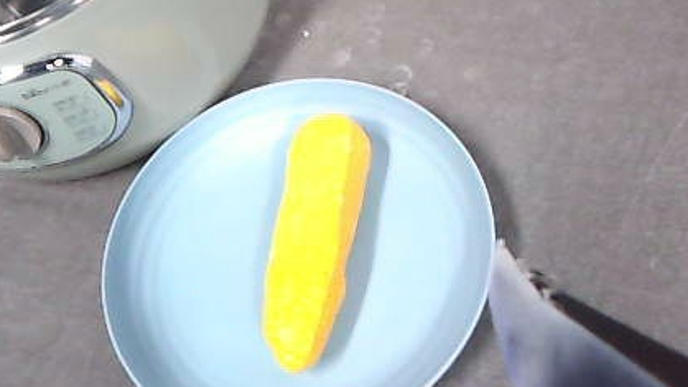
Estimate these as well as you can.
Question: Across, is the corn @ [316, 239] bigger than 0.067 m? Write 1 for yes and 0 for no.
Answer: 0

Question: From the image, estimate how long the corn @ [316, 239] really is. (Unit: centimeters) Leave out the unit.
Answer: 13.0

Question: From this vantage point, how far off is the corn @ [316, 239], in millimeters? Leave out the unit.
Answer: 350

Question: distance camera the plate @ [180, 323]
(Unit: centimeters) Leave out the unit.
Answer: 38.4

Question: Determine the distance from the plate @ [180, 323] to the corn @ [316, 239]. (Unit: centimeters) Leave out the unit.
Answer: 8.9

